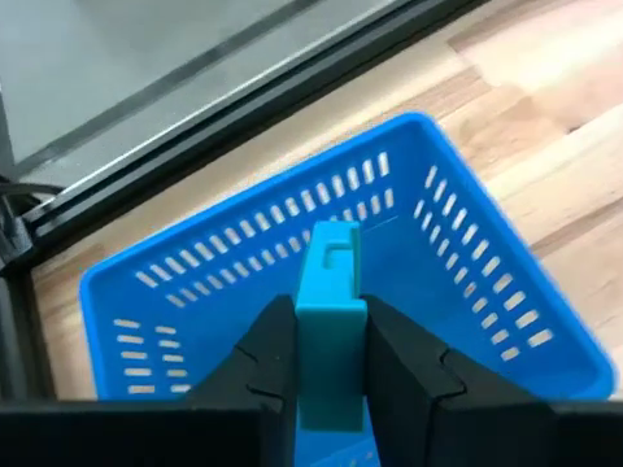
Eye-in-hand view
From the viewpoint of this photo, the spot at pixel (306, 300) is 90 mm away.
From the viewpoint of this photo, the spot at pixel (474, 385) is 62 mm away.
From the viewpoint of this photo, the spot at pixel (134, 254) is 161 mm away.
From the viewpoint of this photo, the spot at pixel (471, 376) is 66 mm away.
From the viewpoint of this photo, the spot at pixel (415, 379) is 65 mm away.
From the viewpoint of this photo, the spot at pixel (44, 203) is 236 mm away.
